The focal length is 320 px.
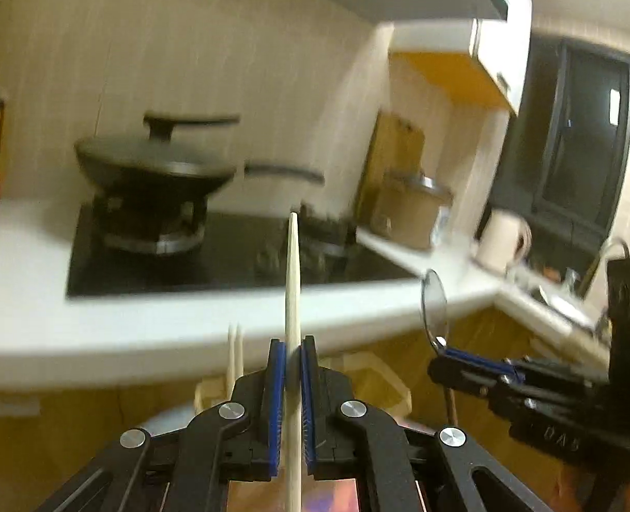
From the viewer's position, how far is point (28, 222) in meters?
0.42

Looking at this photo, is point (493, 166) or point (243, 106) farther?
point (493, 166)

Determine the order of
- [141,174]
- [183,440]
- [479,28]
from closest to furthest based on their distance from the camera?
[183,440], [141,174], [479,28]

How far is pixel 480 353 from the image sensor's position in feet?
3.15

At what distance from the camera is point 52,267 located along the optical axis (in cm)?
32.9

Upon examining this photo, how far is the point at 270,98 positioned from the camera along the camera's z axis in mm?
848

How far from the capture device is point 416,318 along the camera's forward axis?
1.958 feet

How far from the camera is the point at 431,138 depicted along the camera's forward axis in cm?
133.2

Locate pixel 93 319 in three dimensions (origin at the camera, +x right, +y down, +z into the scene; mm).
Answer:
(-237, 66, 276)

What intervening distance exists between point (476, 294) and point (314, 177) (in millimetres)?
533

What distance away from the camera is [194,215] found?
593 mm

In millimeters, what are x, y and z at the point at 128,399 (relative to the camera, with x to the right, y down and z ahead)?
(-224, 172, 308)

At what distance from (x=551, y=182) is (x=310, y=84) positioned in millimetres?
1288

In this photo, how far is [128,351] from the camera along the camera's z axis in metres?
0.26

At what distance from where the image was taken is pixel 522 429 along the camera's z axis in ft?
0.35

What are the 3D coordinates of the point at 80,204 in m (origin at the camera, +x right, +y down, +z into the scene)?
(-0.535, -0.126, 0.581)

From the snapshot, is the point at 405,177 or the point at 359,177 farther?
the point at 359,177

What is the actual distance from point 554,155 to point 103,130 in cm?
189.1

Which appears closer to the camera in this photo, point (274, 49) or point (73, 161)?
point (73, 161)

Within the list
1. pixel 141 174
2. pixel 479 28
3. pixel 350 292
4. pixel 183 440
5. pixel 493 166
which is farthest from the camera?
pixel 493 166

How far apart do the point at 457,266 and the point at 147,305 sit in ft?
3.24

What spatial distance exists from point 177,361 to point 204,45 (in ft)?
2.55

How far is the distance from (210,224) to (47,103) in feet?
1.74
